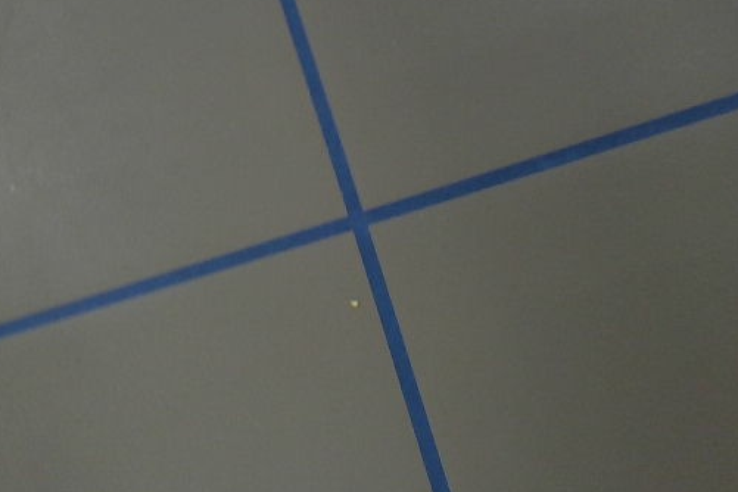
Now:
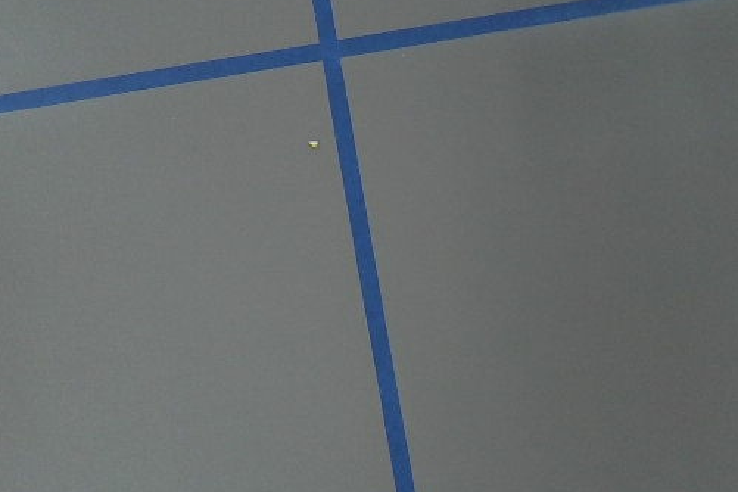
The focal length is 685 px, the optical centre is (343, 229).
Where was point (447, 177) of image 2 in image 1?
[477, 319]
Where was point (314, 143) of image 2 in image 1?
[355, 303]
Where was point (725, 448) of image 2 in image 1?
out of view
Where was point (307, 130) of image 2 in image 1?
[347, 292]
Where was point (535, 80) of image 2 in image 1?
[545, 220]
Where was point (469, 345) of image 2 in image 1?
[521, 474]
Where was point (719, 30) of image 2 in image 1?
[713, 149]
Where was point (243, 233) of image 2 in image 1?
[303, 391]
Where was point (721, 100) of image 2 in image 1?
[726, 214]
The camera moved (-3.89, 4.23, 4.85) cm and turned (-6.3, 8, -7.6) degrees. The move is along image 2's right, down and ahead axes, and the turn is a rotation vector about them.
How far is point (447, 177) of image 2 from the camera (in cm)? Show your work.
In image 1: (477, 319)
Lens distortion: small
Corrected for the turn = (477, 319) rotated by (6.3, -8, 7.6) degrees = (371, 253)
Shift in x = 371 - 447 = -76 px
Pixels from centre = 371 - 343 = 28 px
Depth = (focal length * move right - pixels from centre * move ahead) / shift = (685 * (-3.89) - 28 * 4.85) / (-76) = (-2664.65 - 135.8) / (-76) = -2800.45 / (-76) = 36.8 cm
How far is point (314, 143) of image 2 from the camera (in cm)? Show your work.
In image 1: (355, 303)
Lens distortion: small
Corrected for the turn = (355, 303) rotated by (6.3, -8, 7.6) degrees = (254, 222)
Shift in y = 222 - 143 = 79 px
Pixels from centre = 222 - 229 = -7 px
Depth = (focal length * move down - pixels from centre * move ahead) / shift = (685 * 4.23 - (-7) * 4.85) / 79 = (2897.55 - (-33.95)) / 79 = 2931.5 / 79 = 37.1 cm
